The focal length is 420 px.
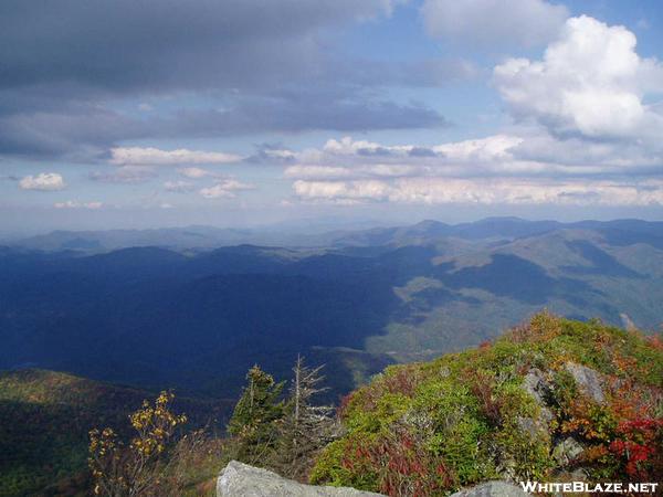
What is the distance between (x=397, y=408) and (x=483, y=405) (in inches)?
113

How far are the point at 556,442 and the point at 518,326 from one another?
12505mm

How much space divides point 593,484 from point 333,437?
11466 mm

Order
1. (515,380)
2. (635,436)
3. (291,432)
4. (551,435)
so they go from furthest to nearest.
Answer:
1. (291,432)
2. (515,380)
3. (551,435)
4. (635,436)

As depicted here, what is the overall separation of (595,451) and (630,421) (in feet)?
3.53

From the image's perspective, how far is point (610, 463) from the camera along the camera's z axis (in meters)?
9.71

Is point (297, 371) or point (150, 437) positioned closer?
point (150, 437)

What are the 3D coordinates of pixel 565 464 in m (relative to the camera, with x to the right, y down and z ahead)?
(5.95, 5.50, 10.59)

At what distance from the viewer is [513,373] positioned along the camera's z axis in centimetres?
1410

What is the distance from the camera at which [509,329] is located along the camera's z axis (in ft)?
77.0

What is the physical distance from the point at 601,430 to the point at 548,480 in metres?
1.86

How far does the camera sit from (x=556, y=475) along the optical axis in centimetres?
1045

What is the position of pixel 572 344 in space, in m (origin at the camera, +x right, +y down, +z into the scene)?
(10.46, 4.14, 18.00)

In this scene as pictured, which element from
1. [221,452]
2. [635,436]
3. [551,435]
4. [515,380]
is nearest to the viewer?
[635,436]

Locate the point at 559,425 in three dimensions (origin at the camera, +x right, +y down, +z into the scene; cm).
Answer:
(642, 499, 1170)

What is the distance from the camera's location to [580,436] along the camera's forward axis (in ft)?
37.3

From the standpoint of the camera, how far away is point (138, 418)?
41.2ft

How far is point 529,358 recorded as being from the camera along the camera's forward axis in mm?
15102

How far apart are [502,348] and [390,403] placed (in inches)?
223

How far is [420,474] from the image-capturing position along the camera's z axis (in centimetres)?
948

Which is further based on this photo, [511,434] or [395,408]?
[395,408]

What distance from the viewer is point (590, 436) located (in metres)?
10.4

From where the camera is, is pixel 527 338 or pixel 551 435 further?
pixel 527 338
